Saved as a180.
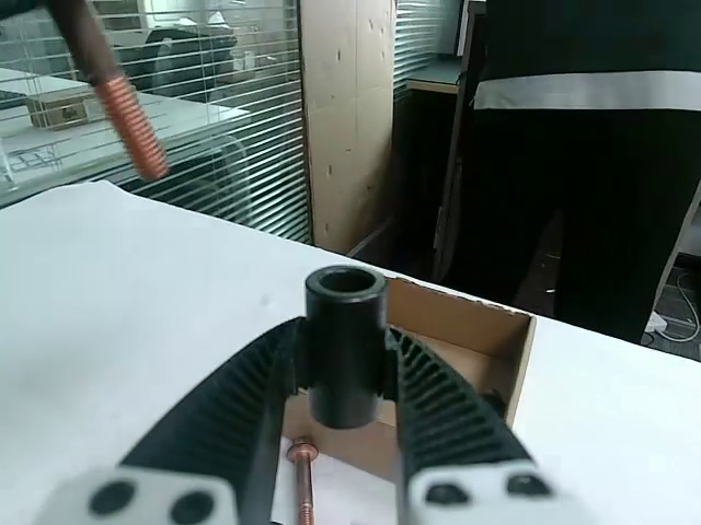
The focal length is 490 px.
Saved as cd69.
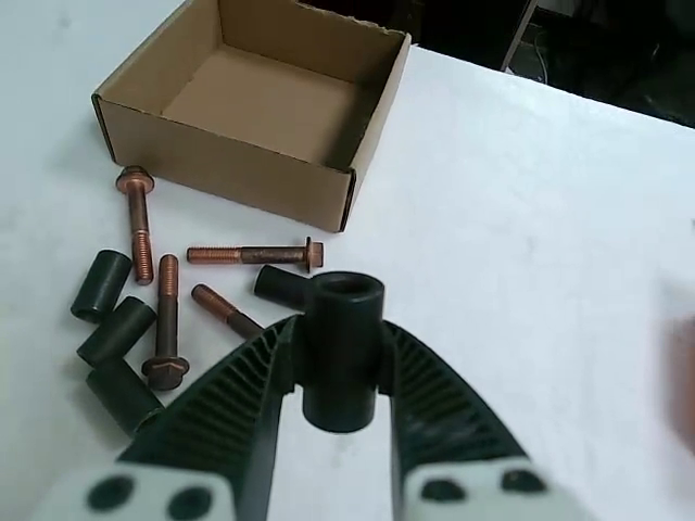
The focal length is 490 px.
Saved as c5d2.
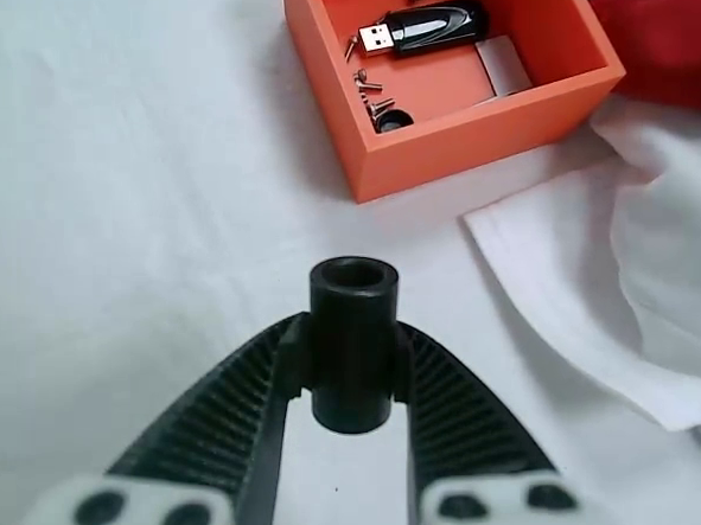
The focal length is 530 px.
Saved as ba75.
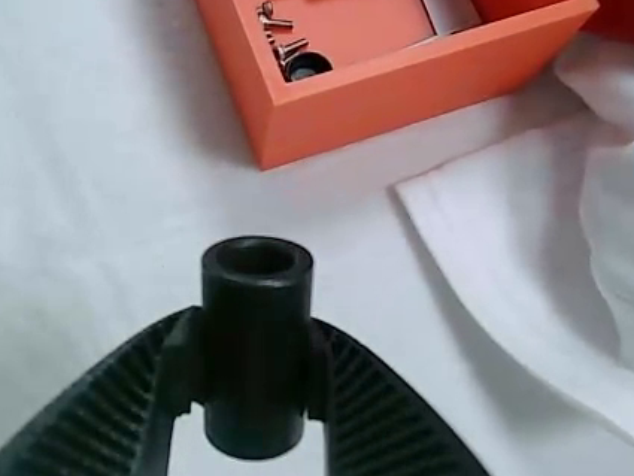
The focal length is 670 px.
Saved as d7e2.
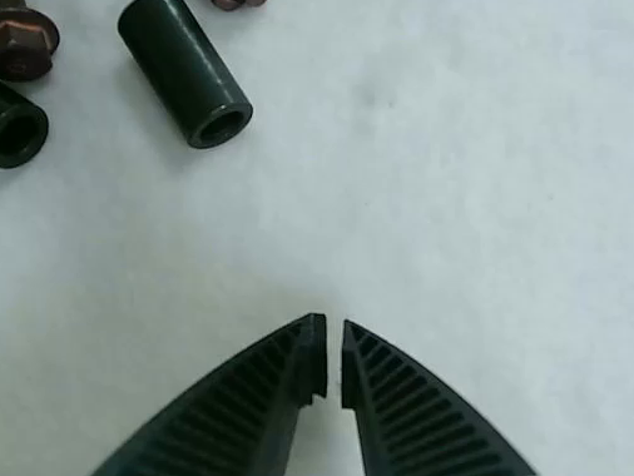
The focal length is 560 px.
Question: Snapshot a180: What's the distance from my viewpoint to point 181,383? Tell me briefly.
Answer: The depth is 392 mm.

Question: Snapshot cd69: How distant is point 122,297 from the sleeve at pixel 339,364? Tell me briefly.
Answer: Close to 173 mm.

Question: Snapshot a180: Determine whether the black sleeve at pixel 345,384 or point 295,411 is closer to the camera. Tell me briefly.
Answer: Should be the black sleeve at pixel 345,384.

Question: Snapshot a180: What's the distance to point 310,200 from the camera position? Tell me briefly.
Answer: 1292 mm from the camera.

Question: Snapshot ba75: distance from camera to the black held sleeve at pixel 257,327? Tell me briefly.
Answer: Estimated at 124 mm.

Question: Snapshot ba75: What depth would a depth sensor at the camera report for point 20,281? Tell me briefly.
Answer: About 208 mm from the camera.

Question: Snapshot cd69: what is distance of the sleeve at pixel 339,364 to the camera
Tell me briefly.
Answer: 129 mm from the camera.

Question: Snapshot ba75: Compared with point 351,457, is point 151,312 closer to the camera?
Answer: no

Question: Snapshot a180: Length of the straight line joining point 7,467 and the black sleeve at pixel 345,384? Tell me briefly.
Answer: About 309 mm, straight-line.

